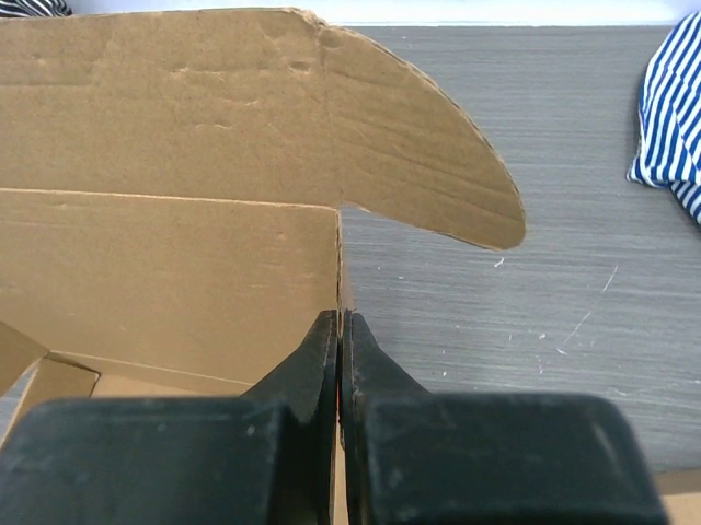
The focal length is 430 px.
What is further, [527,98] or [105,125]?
[527,98]

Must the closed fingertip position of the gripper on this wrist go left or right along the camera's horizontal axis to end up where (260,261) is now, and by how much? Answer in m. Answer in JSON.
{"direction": "left", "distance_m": 0.031}

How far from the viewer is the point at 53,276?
0.216 m

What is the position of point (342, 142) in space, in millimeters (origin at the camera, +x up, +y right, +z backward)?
(34, -1, -115)

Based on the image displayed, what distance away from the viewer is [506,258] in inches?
15.07

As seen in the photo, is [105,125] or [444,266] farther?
[444,266]

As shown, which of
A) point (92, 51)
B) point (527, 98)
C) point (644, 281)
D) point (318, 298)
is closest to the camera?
point (92, 51)

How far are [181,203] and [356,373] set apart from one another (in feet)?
0.316

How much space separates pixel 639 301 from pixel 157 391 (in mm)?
407

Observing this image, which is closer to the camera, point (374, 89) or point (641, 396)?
point (374, 89)

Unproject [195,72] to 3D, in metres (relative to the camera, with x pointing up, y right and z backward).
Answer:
(0.049, -0.038, -0.108)

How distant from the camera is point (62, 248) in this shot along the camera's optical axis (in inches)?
7.55

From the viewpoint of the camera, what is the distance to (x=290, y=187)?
5.26 inches

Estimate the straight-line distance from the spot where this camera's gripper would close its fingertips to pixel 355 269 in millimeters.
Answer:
245

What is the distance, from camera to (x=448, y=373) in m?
0.348

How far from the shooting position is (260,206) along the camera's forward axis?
0.473 ft

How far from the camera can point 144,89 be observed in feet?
0.377

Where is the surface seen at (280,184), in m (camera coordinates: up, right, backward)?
(0.026, -0.020, -0.134)

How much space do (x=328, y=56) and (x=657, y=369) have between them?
1.198 feet

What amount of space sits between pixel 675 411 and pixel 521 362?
113 millimetres

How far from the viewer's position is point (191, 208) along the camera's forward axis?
0.151 m

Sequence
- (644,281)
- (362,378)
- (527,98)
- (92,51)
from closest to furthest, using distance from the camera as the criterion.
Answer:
(362,378) → (92,51) → (644,281) → (527,98)

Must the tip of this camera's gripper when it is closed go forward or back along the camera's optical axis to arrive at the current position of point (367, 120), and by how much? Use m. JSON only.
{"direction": "back", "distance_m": 0.041}

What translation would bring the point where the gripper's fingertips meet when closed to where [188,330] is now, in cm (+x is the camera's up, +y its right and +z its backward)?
(-1.8, -8.5, -9.0)

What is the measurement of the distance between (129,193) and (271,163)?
60 millimetres

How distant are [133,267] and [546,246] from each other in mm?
336

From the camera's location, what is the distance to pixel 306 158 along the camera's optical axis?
123 millimetres
